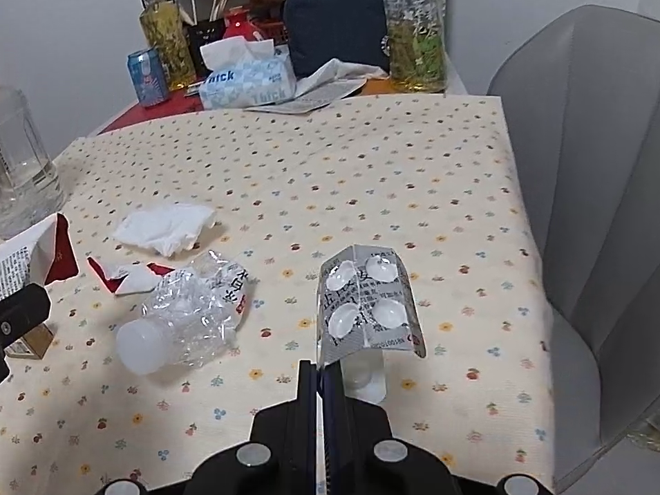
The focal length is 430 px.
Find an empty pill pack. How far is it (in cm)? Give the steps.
Location: (369, 302)
Opposite edges: (317, 306), (414, 300)
Size in pixels = sqrt((414 - 317)**2 + (306 - 300)**2) = 97 px
Physical size ~ 3.0 cm
Depth = focal length * physical size / size in pixels = 430 * 3.0 / 97 = 13.3 cm
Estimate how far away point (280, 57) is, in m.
0.599
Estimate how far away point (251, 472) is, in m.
0.073
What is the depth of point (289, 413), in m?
0.097
